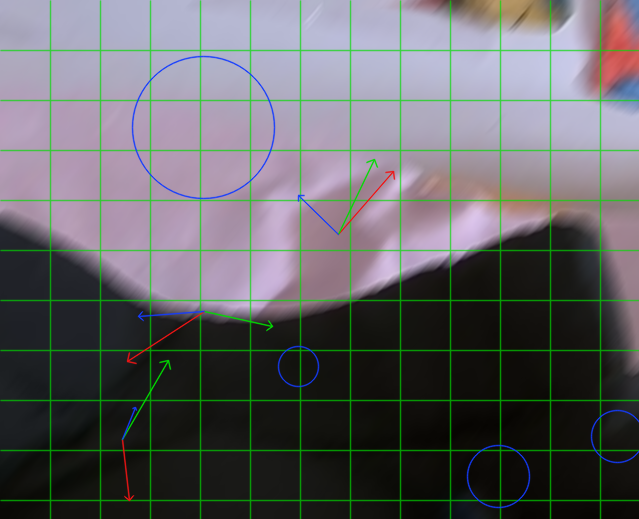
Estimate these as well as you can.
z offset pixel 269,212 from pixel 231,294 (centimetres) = 5
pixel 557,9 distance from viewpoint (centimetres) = 31
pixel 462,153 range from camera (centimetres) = 36
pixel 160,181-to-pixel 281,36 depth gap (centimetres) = 8
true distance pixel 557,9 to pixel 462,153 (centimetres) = 11
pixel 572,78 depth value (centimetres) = 33
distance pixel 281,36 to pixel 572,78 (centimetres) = 18
